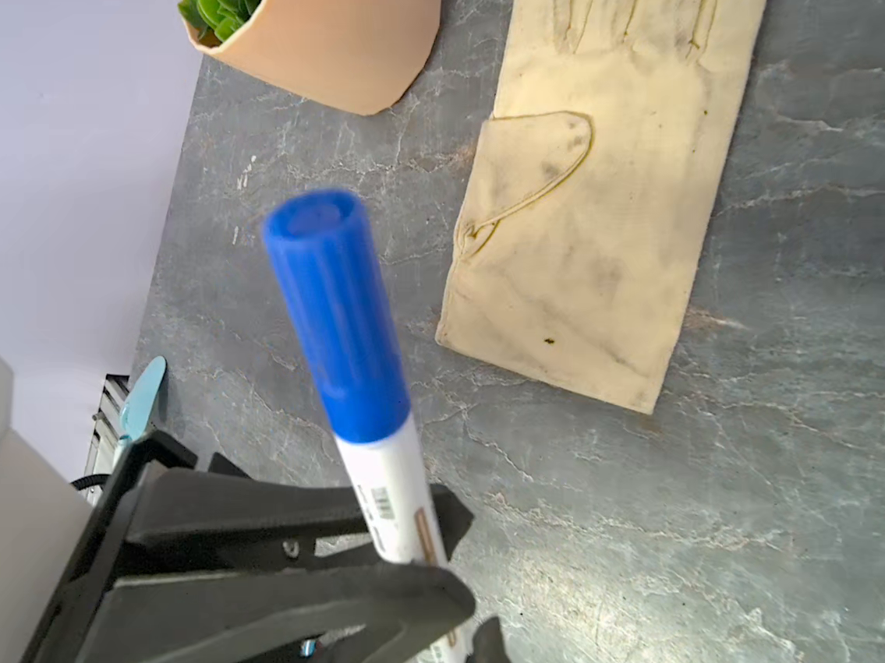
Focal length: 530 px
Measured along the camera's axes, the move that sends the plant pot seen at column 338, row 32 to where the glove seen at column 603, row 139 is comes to 13.8 centimetres to the right, 7.2 centimetres down and 3.4 centimetres back.
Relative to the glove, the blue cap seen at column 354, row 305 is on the left in the image.
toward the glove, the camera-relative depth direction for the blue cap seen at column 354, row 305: farther
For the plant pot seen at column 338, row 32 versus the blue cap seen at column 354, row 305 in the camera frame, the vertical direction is up.
